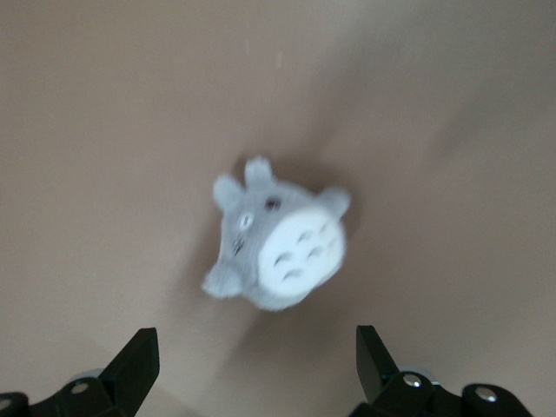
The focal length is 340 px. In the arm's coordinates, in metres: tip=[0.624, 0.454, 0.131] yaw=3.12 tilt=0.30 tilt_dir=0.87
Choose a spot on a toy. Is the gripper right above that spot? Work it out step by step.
Toy: pixel (280, 244)
Going straight down, the gripper lands at: (274, 285)
Gap right in the picture ~ 0.002 m
Gap up in the picture ~ 0.024 m
Picture right, in the arm's axes = (cos(yaw), sin(yaw)) = (cos(3.12), sin(3.12)) = (-1.000, 0.022)
Picture up, in the arm's axes = (-sin(yaw), cos(yaw)) = (-0.022, -1.000)
Move = gap right * picture right + gap up * picture up = 0.002 * (-1.000, 0.022) + 0.024 * (-0.022, -1.000) = (-0.003, -0.024) m
Goal = tip + move = (0.624, 0.454) + (-0.003, -0.024) = (0.621, 0.430) m
Distance to move = sqrt((-0.003)**2 + (-0.024)**2) = 0.024 m
Lined up (within 0.02 m)? 0.024 >= 0.02, so no
